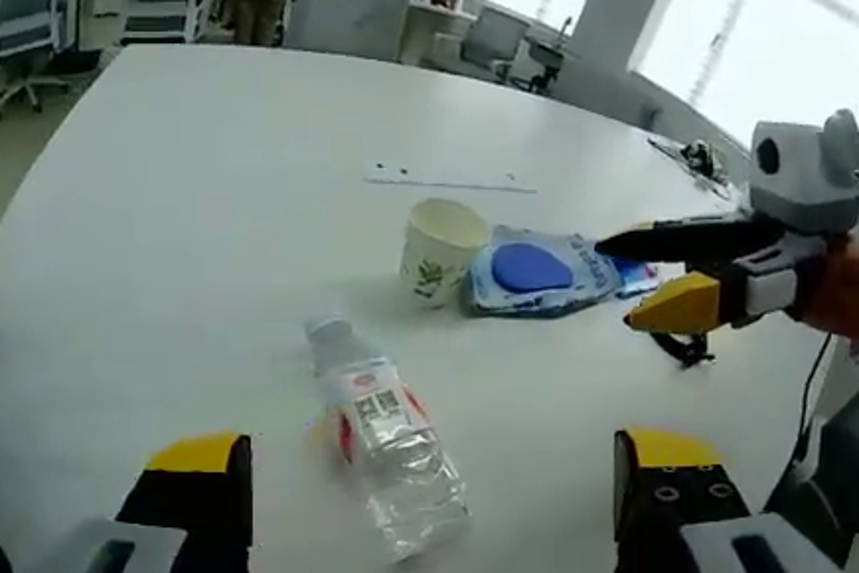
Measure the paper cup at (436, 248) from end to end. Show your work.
Actual size: about 9.3 cm
Opposite edges: (410, 291), (463, 204)
Size in the image = sqrt((463 - 410)^2 + (291 - 204)^2) = 102 px
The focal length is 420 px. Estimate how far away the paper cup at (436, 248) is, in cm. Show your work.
Distance = focal length * actual size / size in the image = 420 * 9.3 / 102 = 38.3 cm
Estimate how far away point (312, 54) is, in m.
0.910
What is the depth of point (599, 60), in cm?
275.9
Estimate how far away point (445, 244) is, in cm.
32.7
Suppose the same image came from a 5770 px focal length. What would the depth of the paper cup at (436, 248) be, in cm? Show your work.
Distance = focal length * actual size / size in the image = 5770 * 9.3 / 102 = 526.1 cm
